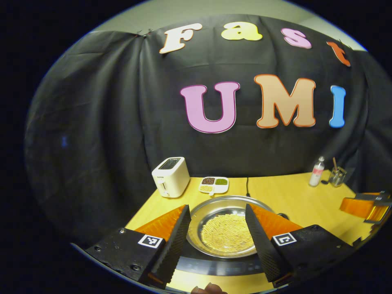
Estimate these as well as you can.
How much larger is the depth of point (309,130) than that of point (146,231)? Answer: 16.3 inches
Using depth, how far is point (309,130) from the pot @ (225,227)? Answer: 26.5 inches
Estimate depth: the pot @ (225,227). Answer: 13.1 inches
